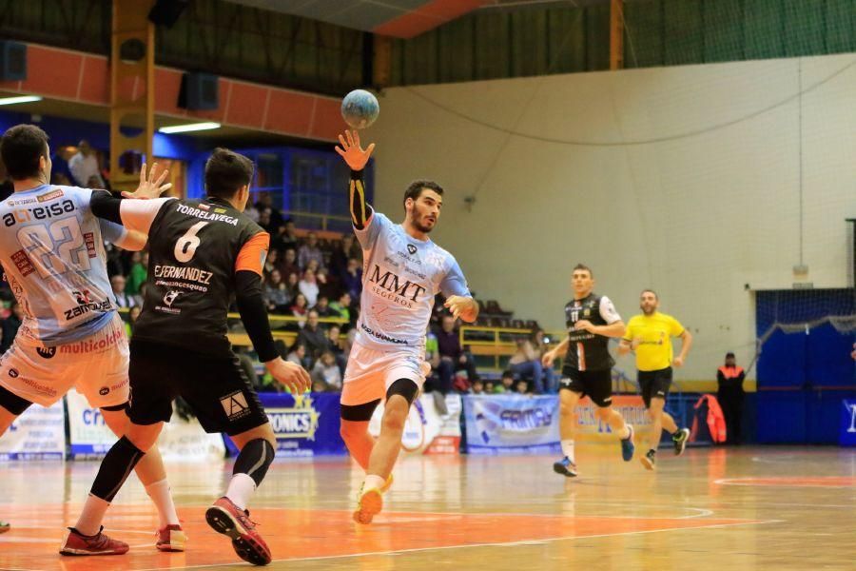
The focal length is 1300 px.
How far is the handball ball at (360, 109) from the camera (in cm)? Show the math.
Endpoints: (359, 88), (359, 129)
Real span ≈ 27.3 cm
Span in pixels = 129 − 88 = 41 px
Depth = focal length × real span / span in pixels = 1300 × 27.3 / 41 = 865.6 cm
